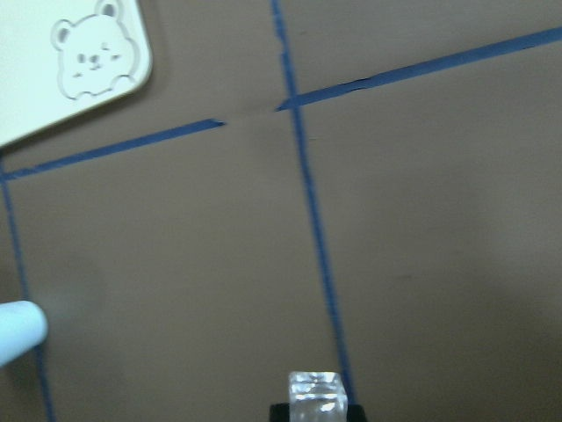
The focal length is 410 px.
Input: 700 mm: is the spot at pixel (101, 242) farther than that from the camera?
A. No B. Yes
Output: A.
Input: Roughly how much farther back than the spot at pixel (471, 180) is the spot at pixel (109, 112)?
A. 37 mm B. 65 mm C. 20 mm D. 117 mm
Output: D.
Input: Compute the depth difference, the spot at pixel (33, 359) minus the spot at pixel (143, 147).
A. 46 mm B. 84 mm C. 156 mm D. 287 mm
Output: B.
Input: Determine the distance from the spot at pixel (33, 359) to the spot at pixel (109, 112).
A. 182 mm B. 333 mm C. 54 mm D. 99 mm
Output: B.
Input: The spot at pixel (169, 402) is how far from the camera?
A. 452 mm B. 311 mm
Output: A.
